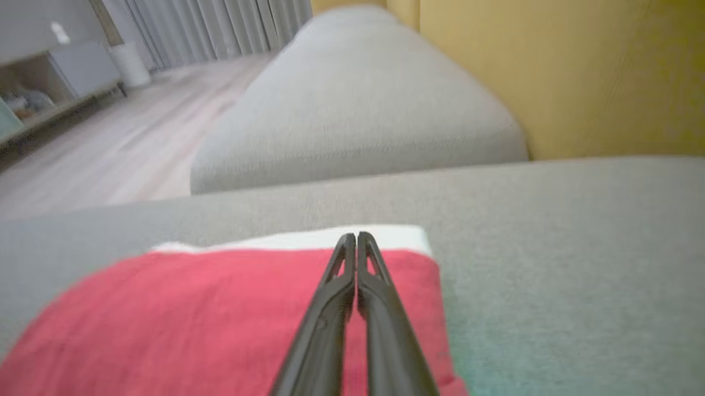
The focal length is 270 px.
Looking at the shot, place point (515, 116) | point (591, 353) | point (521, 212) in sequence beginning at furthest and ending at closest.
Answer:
point (515, 116) > point (521, 212) > point (591, 353)

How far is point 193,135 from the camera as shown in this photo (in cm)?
141.5

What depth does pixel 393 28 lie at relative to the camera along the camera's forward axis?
100.3 centimetres

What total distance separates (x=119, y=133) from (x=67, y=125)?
76.5 cm

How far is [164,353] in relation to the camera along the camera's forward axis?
0.100 m

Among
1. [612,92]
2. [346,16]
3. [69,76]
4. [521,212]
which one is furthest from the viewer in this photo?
[69,76]

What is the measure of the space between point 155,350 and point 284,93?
1.729 feet

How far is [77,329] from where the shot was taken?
3.90 inches

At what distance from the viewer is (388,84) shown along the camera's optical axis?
0.501 metres

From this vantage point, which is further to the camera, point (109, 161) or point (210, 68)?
point (210, 68)

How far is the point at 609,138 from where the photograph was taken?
340 millimetres

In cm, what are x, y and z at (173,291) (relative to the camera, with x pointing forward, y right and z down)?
(11.5, -7.7, 3.1)

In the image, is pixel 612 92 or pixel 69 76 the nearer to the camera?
pixel 612 92

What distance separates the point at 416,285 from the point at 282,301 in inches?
2.38

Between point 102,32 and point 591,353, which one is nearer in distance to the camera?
point 591,353

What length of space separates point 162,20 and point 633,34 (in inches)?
152.39

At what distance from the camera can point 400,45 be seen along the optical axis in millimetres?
759

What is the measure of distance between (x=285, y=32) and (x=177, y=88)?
1332 millimetres

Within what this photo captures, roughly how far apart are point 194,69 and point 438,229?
346.1 cm

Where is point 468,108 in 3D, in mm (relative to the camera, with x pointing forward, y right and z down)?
(436, 186, -181)

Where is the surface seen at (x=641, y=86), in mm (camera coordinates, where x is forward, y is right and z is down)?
(295, 331, -154)

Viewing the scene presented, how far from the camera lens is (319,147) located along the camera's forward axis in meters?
0.410

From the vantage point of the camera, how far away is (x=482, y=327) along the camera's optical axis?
14.1 centimetres
